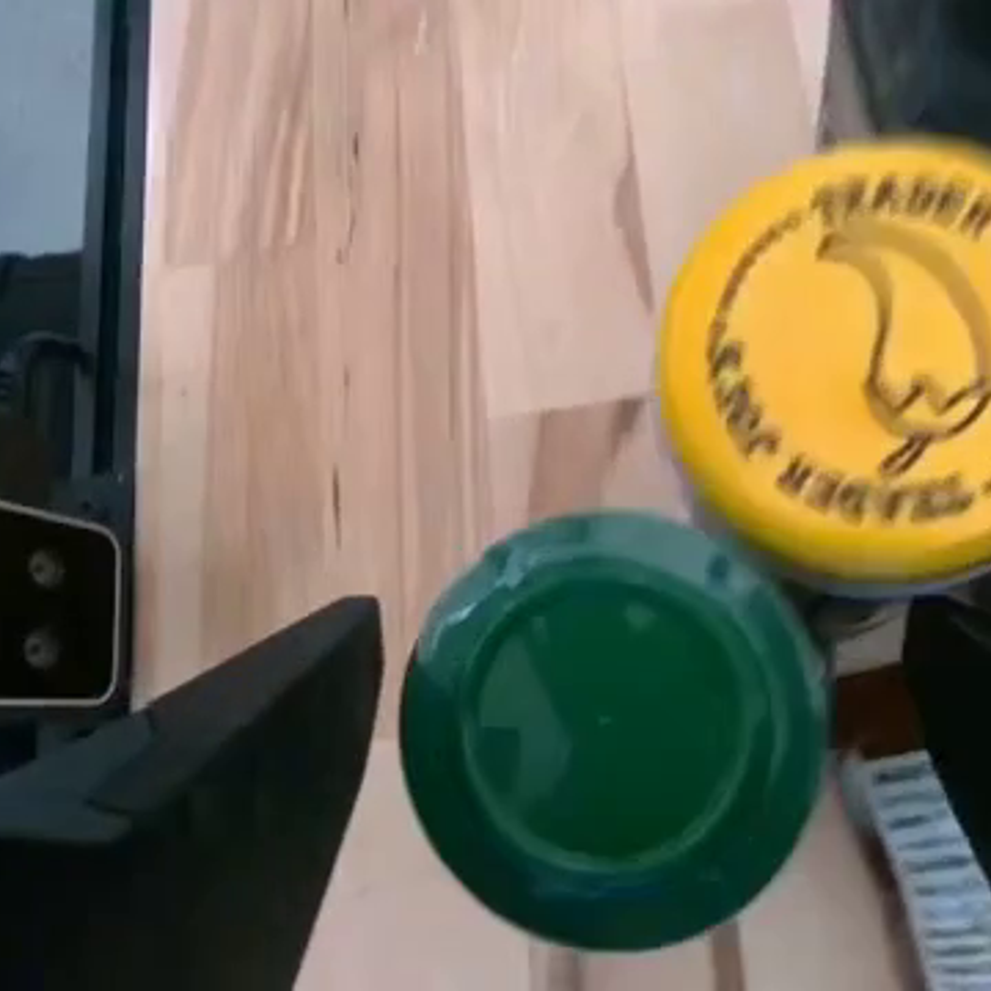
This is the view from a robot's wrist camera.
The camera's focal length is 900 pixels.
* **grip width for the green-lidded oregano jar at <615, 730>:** 43 millimeters.
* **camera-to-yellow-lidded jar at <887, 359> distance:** 93 millimeters.
